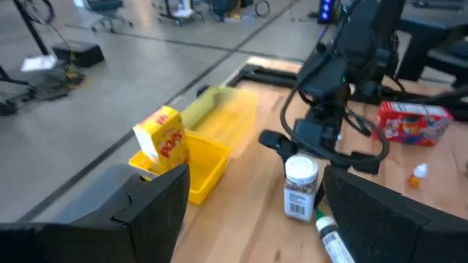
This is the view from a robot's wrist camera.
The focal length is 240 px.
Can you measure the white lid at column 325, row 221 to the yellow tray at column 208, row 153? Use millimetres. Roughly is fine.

about 237 mm

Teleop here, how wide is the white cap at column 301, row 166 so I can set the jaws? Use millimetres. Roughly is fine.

about 43 mm

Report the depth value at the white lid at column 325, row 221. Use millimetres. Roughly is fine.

about 350 mm

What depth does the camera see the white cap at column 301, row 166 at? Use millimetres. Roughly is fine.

about 325 mm

